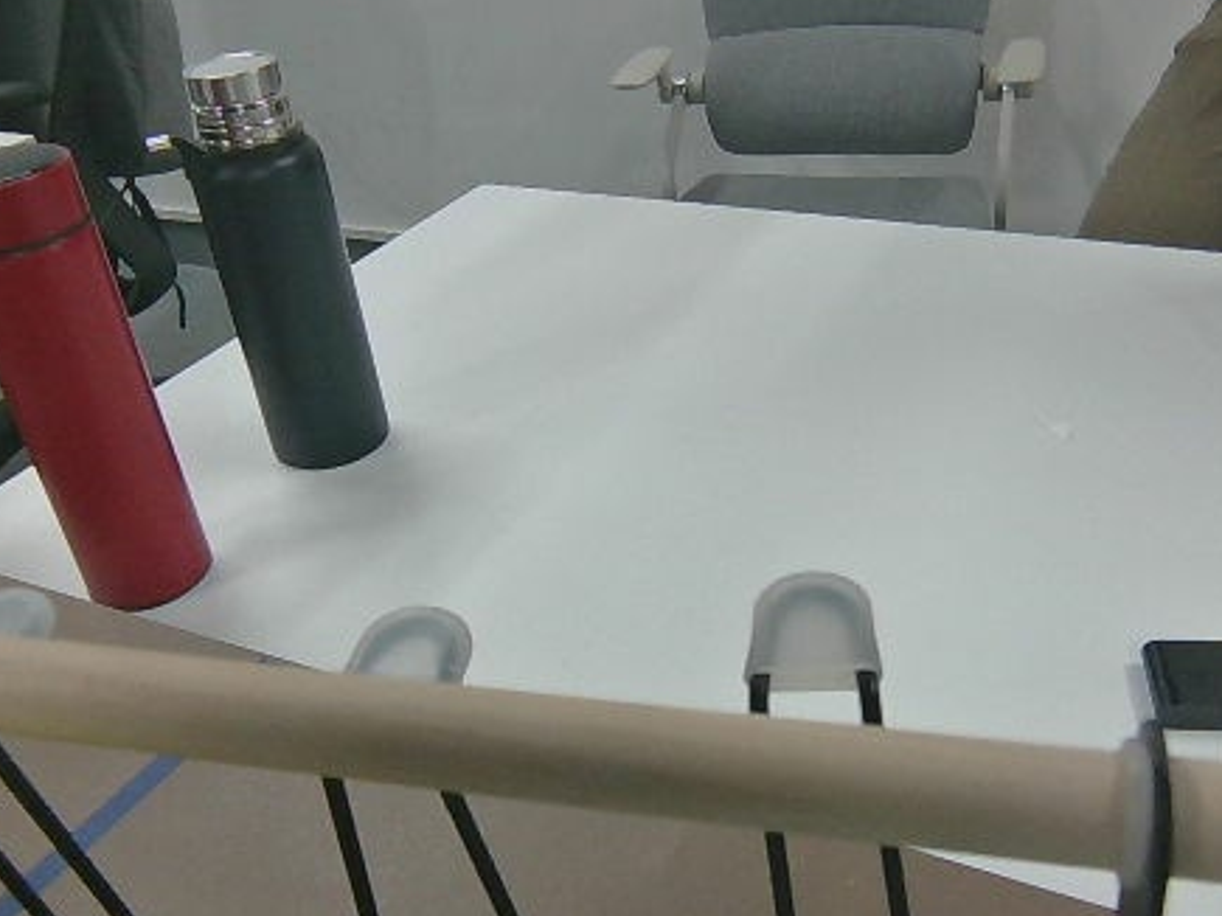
Prompt: Scanning this photo from top to bottom, which of the dark bottle at 259,175 or the phone do you reach last?
Response: the phone

Prompt: If I crop a thin strip at a time from the left side, which of the phone or the red bottle at 9,209 stays in the picture longer?
Response: the phone

Prompt: To widen the gap between the dark bottle at 259,175 and the phone by moving only the phone, should it be shoved left or right in the image?
Response: right

Prompt: Is it true that the red bottle at 9,209 is anywhere but the left half of the image?
Response: no

